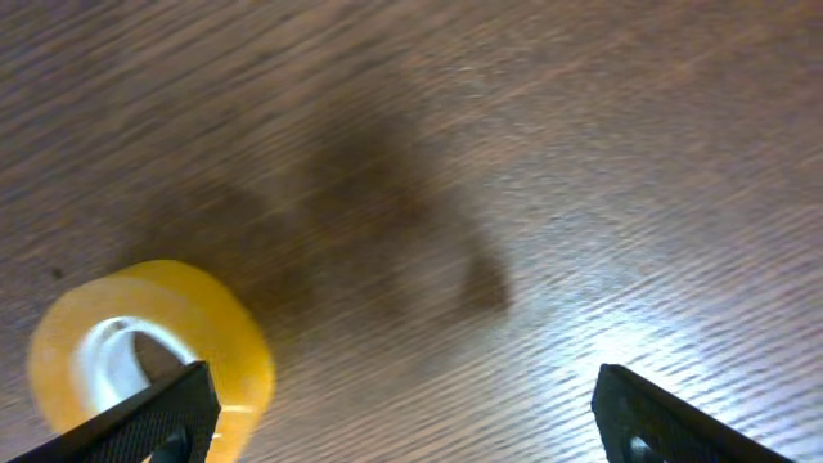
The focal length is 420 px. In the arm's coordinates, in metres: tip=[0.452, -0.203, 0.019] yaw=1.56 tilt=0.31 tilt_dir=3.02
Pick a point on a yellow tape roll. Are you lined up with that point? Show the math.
Yellow tape roll: at (161, 300)
Going straight down, the gripper lands at: (404, 339)
Gap right in the picture ~ -0.059 m
Gap up in the picture ~ 0.017 m
Picture right, in the arm's axes = (cos(yaw), sin(yaw)) = (cos(1.56), sin(1.56)) = (0.011, 1.000)
Picture up, in the arm's axes = (-sin(yaw), cos(yaw)) = (-1.000, 0.011)
Move = gap right * picture right + gap up * picture up = -0.059 * (0.011, 1.000) + 0.017 * (-1.000, 0.011) = (-0.018, -0.059) m
Target = tip + move = (0.452, -0.203) + (-0.018, -0.059) = (0.434, -0.262) m
Length of the move = sqrt((-0.018)**2 + (-0.059)**2) = 0.062 m
Lined up (within 0.02 m)? 0.062 >= 0.02, so no
